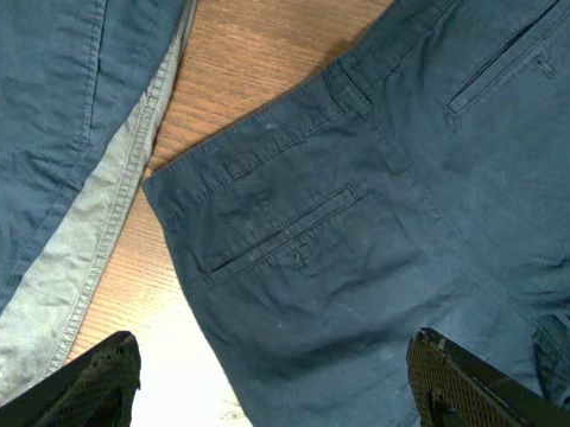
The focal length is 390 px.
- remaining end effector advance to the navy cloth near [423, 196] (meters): 0.237
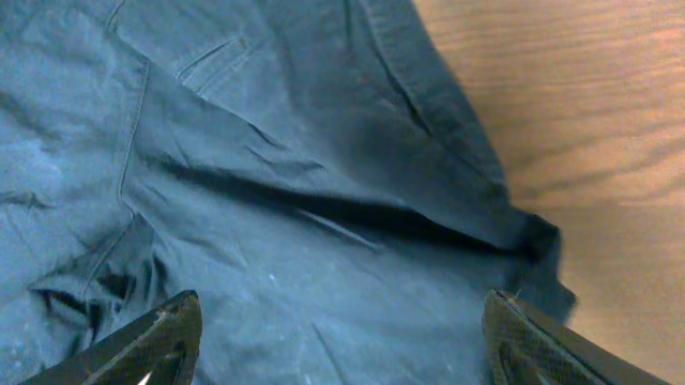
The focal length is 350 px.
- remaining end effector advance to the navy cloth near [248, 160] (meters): 0.169
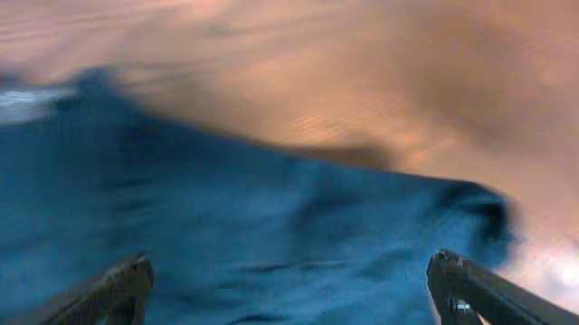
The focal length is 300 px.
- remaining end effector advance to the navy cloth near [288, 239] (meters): 0.147
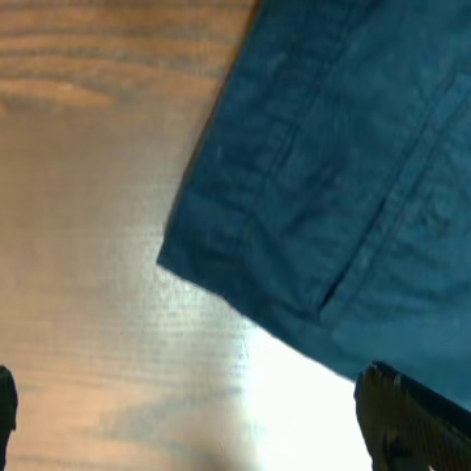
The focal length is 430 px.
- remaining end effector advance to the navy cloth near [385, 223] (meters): 0.136
